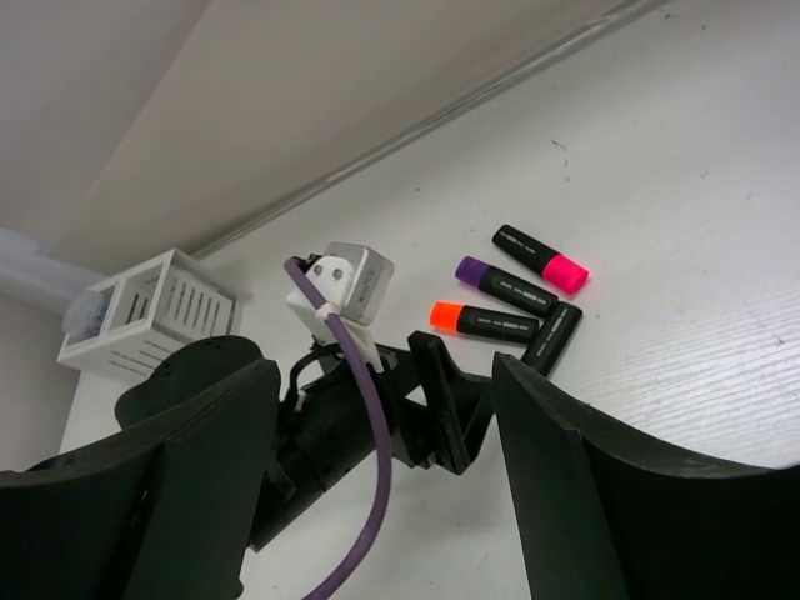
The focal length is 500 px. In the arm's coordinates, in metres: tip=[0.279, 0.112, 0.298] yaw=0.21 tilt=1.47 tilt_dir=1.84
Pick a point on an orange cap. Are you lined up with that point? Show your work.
Orange cap: pixel (445, 313)
Spot straight below the gripper: (604, 513)
Gap right in the picture ≈ -0.101 m
Gap up in the picture ≈ 0.187 m
Picture right, in the arm's axes = (cos(yaw), sin(yaw)) = (cos(0.21), sin(0.21)) = (0.978, 0.208)
Picture up, in the arm's axes = (-sin(yaw), cos(yaw)) = (-0.208, 0.978)
Move = gap right × picture right + gap up × picture up = -0.101 × (0.978, 0.208) + 0.187 × (-0.208, 0.978) = (-0.138, 0.162) m
Target = tip + move = (0.279, 0.112) + (-0.138, 0.162) = (0.141, 0.274) m
Distance to move = √((-0.138)² + 0.162²) = 0.213 m
Lined up (within 0.02 m)? 0.213 ≥ 0.02, so no
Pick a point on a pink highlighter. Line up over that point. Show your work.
Pink highlighter: pixel (548, 263)
Spot straight below the gripper: (604, 513)
Gap right in the picture ≈ 0.002 m
Gap up in the picture ≈ 0.206 m
Picture right, in the arm's axes = (cos(yaw), sin(yaw)) = (cos(0.21), sin(0.21)) = (0.978, 0.208)
Picture up, in the arm's axes = (-sin(yaw), cos(yaw)) = (-0.208, 0.978)
Move = gap right × picture right + gap up × picture up = 0.002 × (0.978, 0.208) + 0.206 × (-0.208, 0.978) = (-0.041, 0.202) m
Target = tip + move = (0.279, 0.112) + (-0.041, 0.202) = (0.238, 0.314) m
Distance to move = √((-0.041)² + 0.202²) = 0.206 m
Lined up before the move (within 0.02 m)? 0.206 ≥ 0.02, so no
